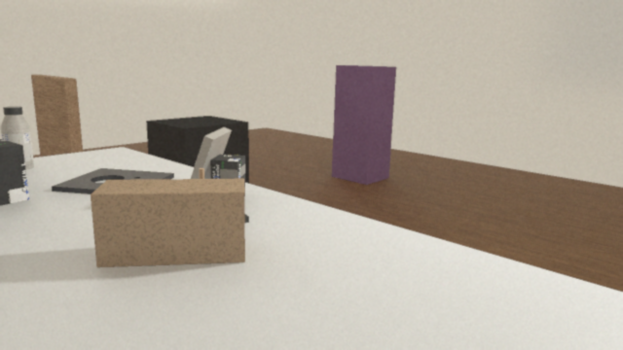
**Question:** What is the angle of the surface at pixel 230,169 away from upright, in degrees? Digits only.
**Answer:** 0

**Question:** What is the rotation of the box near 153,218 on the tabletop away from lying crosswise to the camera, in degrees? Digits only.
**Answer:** 8

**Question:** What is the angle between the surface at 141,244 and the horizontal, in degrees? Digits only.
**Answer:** 90

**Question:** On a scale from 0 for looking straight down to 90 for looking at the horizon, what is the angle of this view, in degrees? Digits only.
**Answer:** 76

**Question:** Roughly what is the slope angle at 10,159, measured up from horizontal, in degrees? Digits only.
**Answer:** 90

